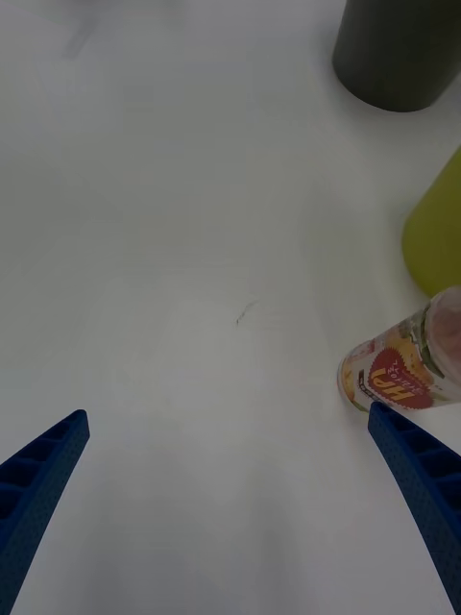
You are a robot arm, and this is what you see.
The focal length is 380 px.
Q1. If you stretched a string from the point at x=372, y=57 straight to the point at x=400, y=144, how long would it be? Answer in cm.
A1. 10.3 centimeters.

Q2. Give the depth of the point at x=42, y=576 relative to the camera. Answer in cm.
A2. 26.9 centimeters.

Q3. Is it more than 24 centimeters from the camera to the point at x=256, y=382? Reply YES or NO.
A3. YES.

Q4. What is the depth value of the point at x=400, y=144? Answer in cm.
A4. 45.6 centimeters.

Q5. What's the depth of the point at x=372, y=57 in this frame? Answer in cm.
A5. 42.8 centimeters.

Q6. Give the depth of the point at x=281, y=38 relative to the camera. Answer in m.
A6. 0.503 meters.

